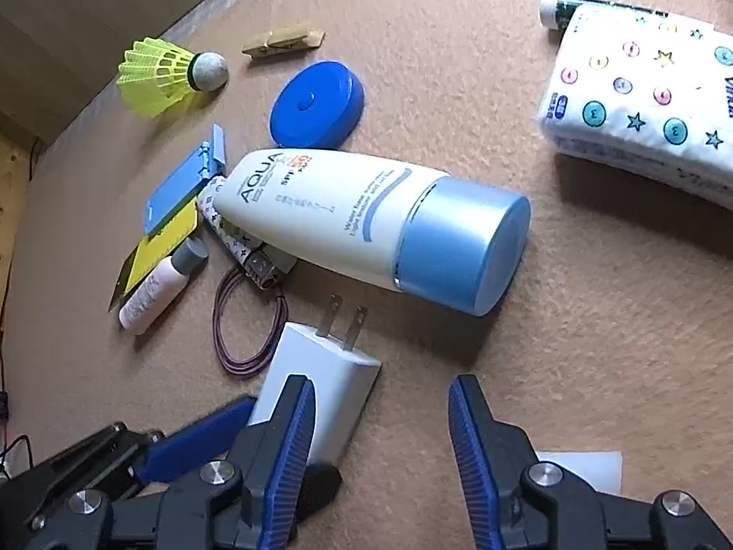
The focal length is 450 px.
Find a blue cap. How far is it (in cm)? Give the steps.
Position in the image: (464, 237)
Endpoints: (441, 303), (481, 184)
Size in pixels = sqrt((481 - 441)**2 + (303 - 184)**2) = 126 px
Real size ~ 3.9 cm
Distance = focal length * real size / size in pixels = 450 * 3.9 / 126 = 13.9 cm
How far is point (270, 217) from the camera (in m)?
0.17
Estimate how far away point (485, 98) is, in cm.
17.0
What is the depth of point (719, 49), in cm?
9.7
